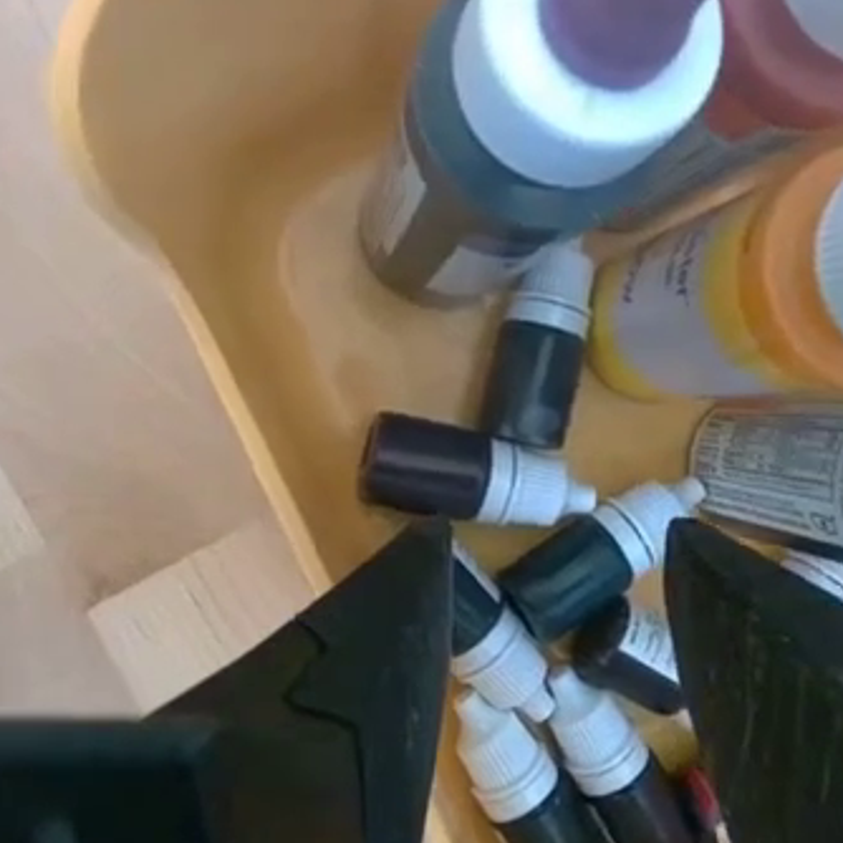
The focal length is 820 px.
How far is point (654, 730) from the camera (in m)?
0.19
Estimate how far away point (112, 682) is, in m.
0.17
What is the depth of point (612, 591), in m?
0.17
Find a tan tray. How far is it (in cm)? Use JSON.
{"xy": [228, 82], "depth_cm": 12.5}
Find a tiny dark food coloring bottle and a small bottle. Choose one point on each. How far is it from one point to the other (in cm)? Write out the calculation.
Tiny dark food coloring bottle: pixel (531, 801), depth ≈ 16.8 cm
Small bottle: pixel (440, 470), depth ≈ 16.6 cm
Offset in the image plane ≈ 7.1 cm
Depth offset = 16.8 - 16.6 = 0.2 cm
Straight-line distance = √(offset in the image plane² + depth offset²) = √(7.1² + 0.2²) = 7.1 cm
